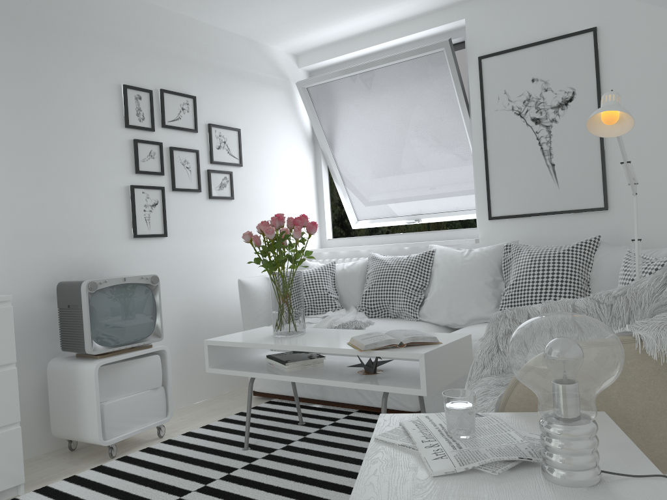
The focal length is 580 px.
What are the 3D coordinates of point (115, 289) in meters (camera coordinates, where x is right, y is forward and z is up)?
(-1.06, 2.81, -0.19)

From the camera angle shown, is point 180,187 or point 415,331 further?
point 180,187

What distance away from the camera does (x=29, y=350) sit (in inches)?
111

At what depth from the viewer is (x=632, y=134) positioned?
3.29 meters

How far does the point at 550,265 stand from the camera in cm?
306

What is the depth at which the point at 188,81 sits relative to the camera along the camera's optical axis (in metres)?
3.73

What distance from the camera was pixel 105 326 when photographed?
2.75 metres

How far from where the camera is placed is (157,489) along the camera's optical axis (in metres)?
2.32

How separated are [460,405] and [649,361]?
1.69ft

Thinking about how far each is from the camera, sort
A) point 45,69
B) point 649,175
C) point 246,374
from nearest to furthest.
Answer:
point 246,374, point 45,69, point 649,175

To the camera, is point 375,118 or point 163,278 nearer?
point 163,278

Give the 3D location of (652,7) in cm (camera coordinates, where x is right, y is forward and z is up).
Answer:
(177, 320, 135)

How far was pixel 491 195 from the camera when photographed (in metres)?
3.78

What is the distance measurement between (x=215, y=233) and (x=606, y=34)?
2674 millimetres

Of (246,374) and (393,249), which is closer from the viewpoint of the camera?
(246,374)

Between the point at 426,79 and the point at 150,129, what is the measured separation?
1.89 metres

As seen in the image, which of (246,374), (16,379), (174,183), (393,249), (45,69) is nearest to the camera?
(16,379)

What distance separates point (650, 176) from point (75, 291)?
3.10 metres

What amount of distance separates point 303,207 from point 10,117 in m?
2.28

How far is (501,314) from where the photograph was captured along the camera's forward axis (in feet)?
6.58

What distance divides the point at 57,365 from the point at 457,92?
2.95 metres

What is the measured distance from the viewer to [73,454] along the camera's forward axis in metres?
2.83

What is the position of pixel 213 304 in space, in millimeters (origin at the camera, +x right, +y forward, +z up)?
(-789, 3811, -359)
